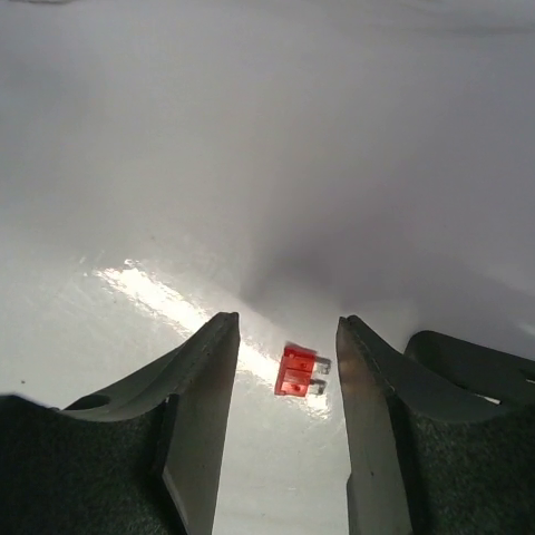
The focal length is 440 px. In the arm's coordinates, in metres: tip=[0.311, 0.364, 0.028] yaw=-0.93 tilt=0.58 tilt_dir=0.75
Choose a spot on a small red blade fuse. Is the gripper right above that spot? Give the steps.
Small red blade fuse: pixel (300, 365)
Where the gripper would land: (282, 307)
Offset right in the picture ≈ 0.006 m
Offset up in the picture ≈ -0.023 m
Picture right, in the arm's axes = (cos(yaw), sin(yaw)) = (cos(-0.93), sin(-0.93)) = (0.598, -0.802)
Picture up, in the arm's axes = (-sin(yaw), cos(yaw)) = (0.802, 0.598)
Move = offset right · picture right + offset up · picture up = 0.006 · (0.598, -0.802) + (-0.023) · (0.802, 0.598) = (-0.015, -0.019) m
New position = tip + move = (0.311, 0.364) + (-0.015, -0.019) = (0.296, 0.345) m
Length of the move = √((-0.015)² + (-0.019)²) = 0.024 m
Lined up (within 0.02 m)? 0.024 ≥ 0.02, so no
